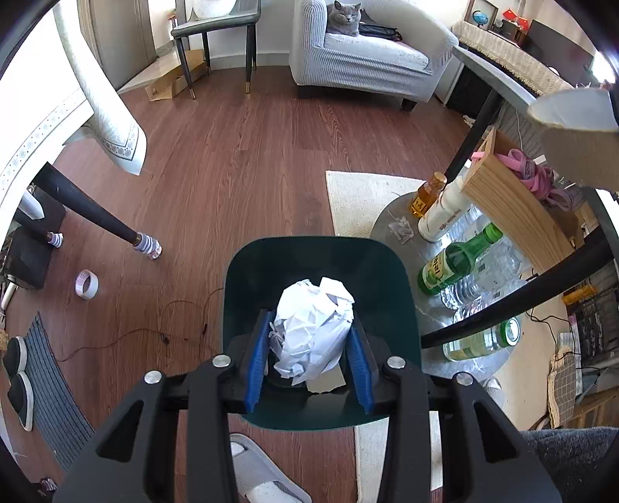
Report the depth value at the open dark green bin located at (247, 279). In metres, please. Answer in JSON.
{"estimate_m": 0.319}
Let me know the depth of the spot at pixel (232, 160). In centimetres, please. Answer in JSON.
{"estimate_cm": 72.8}
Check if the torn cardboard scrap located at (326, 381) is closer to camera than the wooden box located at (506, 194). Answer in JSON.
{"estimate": false}
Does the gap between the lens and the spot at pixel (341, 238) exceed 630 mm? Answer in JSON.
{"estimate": false}
